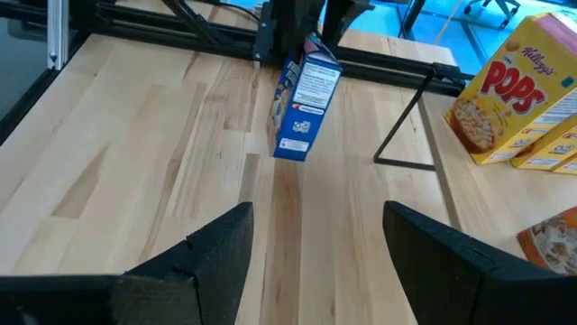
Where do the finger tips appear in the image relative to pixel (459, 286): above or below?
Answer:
Above
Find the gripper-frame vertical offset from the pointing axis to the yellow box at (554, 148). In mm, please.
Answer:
30 mm down
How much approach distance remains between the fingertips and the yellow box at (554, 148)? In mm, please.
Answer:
Roughly 171 mm
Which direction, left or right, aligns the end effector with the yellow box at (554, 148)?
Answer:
Right
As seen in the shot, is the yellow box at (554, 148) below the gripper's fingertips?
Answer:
No
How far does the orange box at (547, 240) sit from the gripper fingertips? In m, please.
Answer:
Roughly 0.234 m
